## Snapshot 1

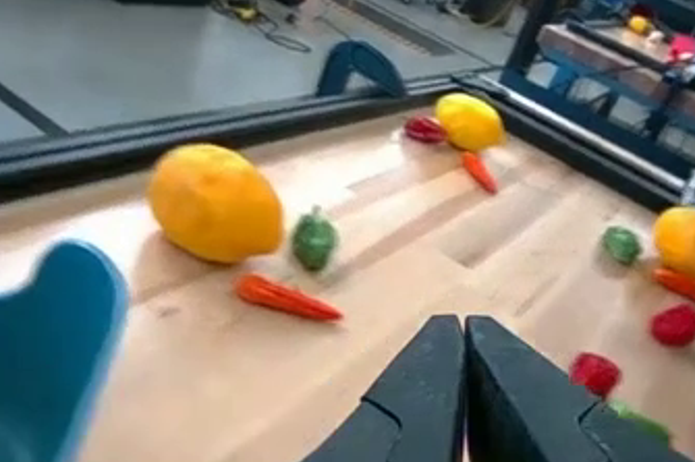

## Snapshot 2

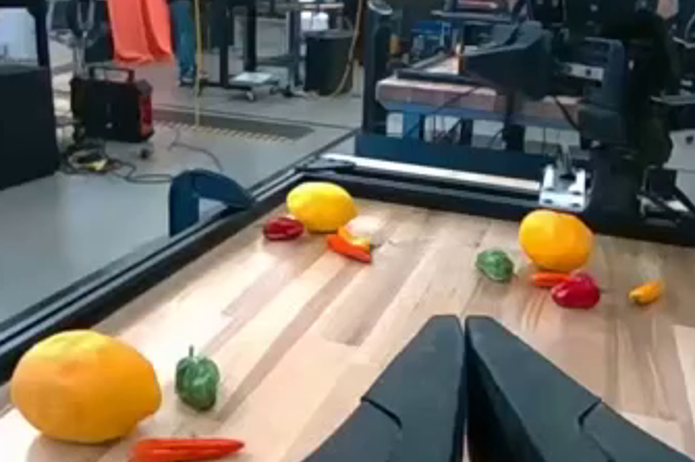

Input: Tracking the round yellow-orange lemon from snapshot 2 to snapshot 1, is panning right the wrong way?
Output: No
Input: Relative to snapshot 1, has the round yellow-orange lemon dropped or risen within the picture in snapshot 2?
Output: Dropped
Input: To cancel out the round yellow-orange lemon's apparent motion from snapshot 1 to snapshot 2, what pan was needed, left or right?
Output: Left
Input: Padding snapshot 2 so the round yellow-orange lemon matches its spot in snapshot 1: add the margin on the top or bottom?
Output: Bottom
